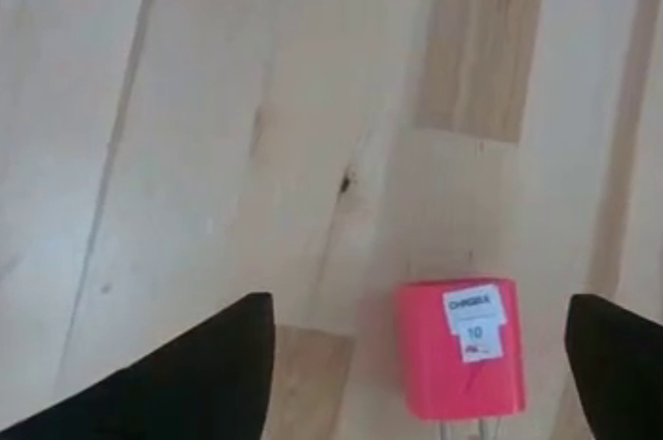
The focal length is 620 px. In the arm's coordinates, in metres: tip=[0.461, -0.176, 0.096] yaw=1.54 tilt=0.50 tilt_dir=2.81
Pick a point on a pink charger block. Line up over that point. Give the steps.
Pink charger block: pixel (460, 389)
Where the gripper would land: (354, 309)
Gap right in the image ≈ 0.026 m
Gap up in the image ≈ -0.022 m
Image right, in the arm's axes = (cos(yaw), sin(yaw)) = (cos(1.54), sin(1.54)) = (0.031, 1.000)
Image up, in the arm's axes = (-sin(yaw), cos(yaw)) = (-1.000, 0.031)
Move = gap right × image right + gap up × image up = 0.026 × (0.031, 1.000) + (-0.022) × (-1.000, 0.031) = (0.023, 0.025) m
New position = tip + move = (0.461, -0.176) + (0.023, 0.025) = (0.484, -0.151) m
Length of the move = √(0.023² + 0.025²) = 0.034 m
Lined up before moving (within 0.02 m)? 0.034 ≥ 0.02, so no
